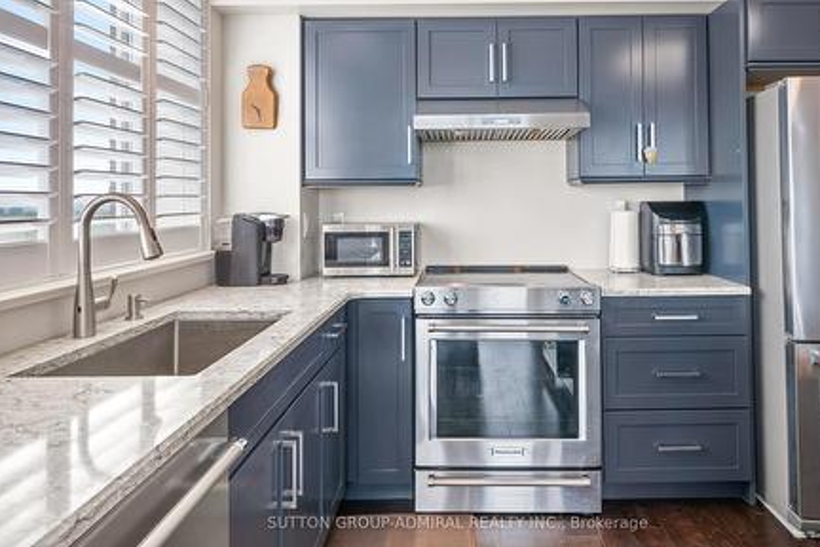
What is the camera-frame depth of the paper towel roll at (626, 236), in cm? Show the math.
Edge pixels: (624, 200), (624, 272)
True size parallel to the image plane: about 37.5 cm
Size in the image = 272 - 200 = 72 px
Focal length: about 560 px
Depth = focal length * true size / size in the image = 560 * 37.5 / 72 = 291.7 cm
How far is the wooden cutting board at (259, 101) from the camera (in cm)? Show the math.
Edge pixels: (260, 64), (258, 130)
True size parallel to the image plane: about 32.4 cm
Size in the image = sqrt((260 - 258)^2 + (130 - 64)^2) = 66 px
Depth = focal length * true size / size in the image = 560 * 32.4 / 66 = 274.9 cm
